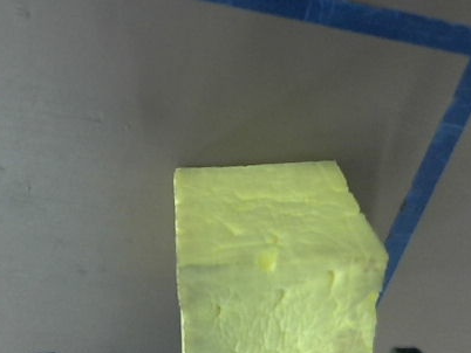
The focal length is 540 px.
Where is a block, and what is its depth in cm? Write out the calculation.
Position in the image: (281, 258)
Edges: (177, 287), (382, 277)
Span in pixels = sqrt((382 - 177)^2 + (287 - 277)^2) = 205 px
Physical span ≈ 5.7 cm
Depth = focal length * physical span / span in pixels = 540 * 5.7 / 205 = 15.0 cm
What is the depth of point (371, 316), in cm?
15.7
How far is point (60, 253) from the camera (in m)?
0.221
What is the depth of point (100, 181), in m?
0.206
